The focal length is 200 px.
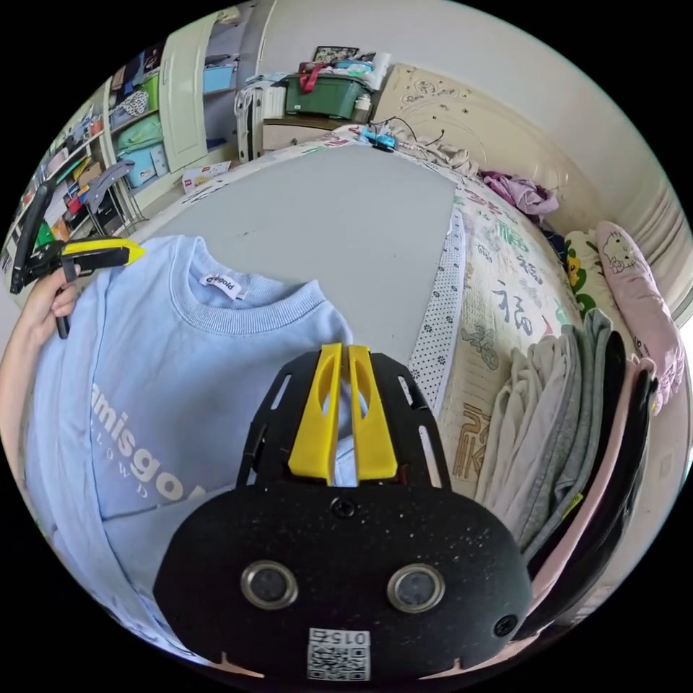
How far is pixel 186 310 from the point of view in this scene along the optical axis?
7.71 inches

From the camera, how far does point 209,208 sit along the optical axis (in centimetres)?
30.2

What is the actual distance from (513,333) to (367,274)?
297mm

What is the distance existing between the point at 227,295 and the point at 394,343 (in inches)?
8.13

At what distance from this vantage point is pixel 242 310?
0.671ft

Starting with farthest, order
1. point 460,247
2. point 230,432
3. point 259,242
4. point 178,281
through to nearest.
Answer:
point 460,247 > point 259,242 > point 178,281 > point 230,432

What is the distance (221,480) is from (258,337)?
14.5cm

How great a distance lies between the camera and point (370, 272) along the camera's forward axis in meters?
0.28

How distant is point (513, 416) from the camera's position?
0.21m

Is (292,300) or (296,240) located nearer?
(292,300)

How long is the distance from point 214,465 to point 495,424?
1.084ft

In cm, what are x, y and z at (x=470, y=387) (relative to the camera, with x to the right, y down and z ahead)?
(16.9, 5.1, 24.3)

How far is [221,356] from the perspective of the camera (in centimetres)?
18.5

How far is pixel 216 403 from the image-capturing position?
6.59 inches

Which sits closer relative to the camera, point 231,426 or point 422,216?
point 231,426

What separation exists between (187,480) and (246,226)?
366 millimetres

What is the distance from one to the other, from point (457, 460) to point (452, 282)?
0.28 meters

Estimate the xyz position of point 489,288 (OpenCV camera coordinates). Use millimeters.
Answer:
(297, -127, 346)

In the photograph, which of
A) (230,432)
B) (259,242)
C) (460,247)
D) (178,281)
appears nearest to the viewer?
(230,432)

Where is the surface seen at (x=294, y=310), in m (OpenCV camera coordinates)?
(-0.055, -0.041, 0.208)

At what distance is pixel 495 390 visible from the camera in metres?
0.25

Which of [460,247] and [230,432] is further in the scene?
[460,247]

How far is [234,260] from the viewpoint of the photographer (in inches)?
9.61
